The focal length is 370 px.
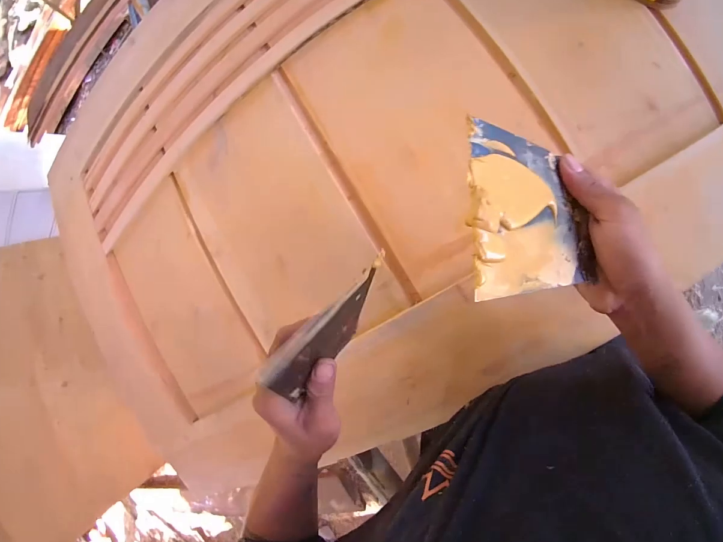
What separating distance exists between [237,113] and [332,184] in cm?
16.9

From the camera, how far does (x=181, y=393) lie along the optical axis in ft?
1.749

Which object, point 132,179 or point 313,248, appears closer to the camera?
point 313,248

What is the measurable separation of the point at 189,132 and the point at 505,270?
0.458 m

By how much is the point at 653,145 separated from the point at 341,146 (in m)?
0.345

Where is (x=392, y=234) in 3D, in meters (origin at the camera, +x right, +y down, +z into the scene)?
(0.033, -0.039, 0.395)

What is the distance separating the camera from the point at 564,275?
0.685 feet

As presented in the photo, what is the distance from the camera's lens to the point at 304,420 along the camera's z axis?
26.0 centimetres

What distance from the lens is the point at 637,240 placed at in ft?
0.606

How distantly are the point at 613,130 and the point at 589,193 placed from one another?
171mm

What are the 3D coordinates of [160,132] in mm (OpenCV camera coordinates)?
(-310, -204, 472)

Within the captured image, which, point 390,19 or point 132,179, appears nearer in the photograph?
point 390,19

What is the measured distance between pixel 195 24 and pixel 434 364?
57.4 cm

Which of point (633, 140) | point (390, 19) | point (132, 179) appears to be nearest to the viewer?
point (633, 140)

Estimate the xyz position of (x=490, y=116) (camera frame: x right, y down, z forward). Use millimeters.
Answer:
(129, -161, 342)

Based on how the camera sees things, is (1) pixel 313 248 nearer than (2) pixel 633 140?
No

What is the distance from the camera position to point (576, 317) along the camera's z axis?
319 mm

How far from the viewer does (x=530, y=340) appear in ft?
1.114

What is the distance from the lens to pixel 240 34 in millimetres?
410

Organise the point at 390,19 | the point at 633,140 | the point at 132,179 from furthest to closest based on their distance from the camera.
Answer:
1. the point at 132,179
2. the point at 390,19
3. the point at 633,140

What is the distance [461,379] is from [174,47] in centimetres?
61.1

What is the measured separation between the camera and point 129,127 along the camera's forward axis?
1.615 feet

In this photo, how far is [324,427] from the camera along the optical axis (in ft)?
0.857
